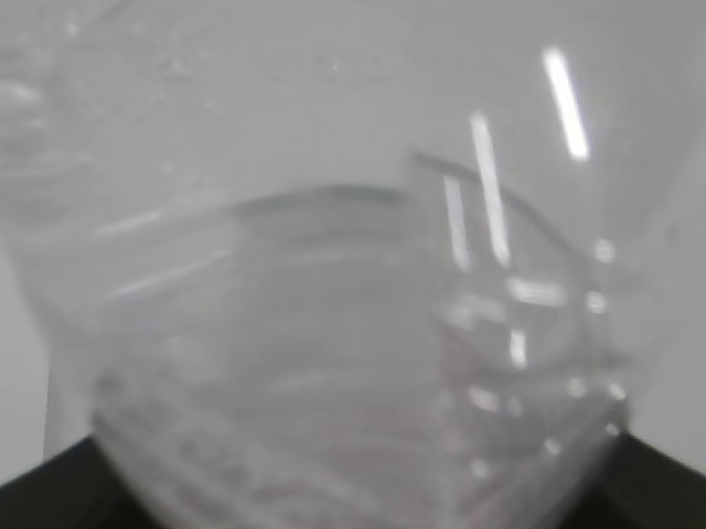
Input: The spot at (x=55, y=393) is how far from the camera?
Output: 45.8 centimeters
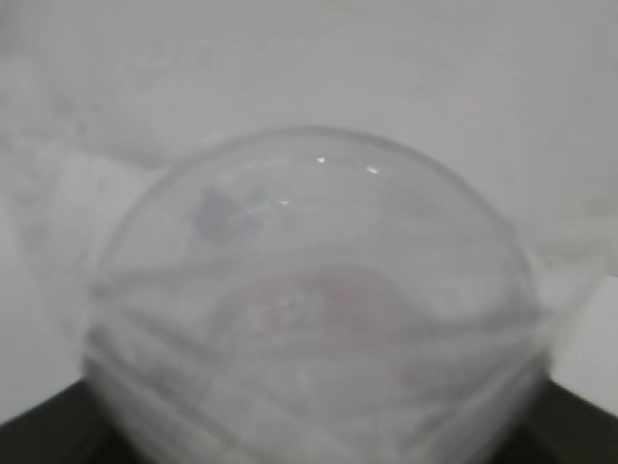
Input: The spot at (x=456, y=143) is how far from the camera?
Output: 31.1 centimeters
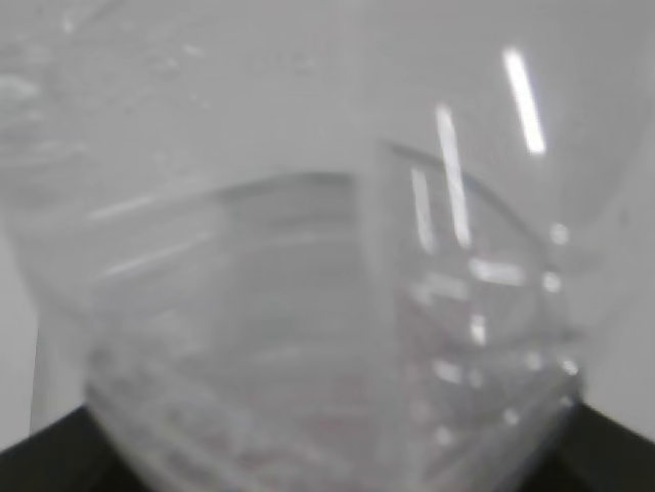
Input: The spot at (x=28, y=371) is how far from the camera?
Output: 45.0 centimeters
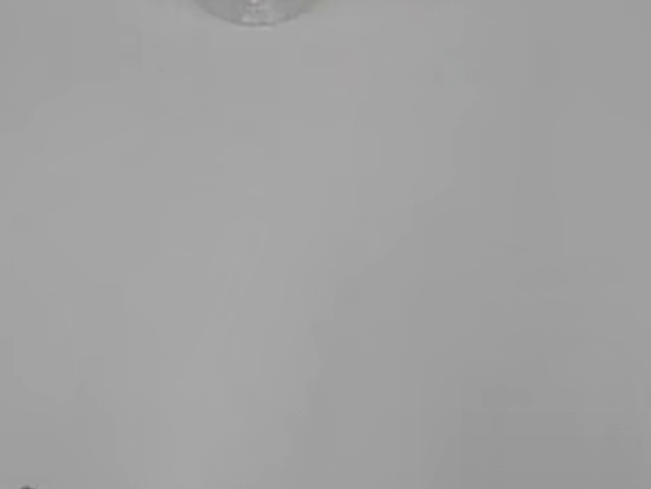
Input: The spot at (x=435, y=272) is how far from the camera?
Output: 40.2 centimeters
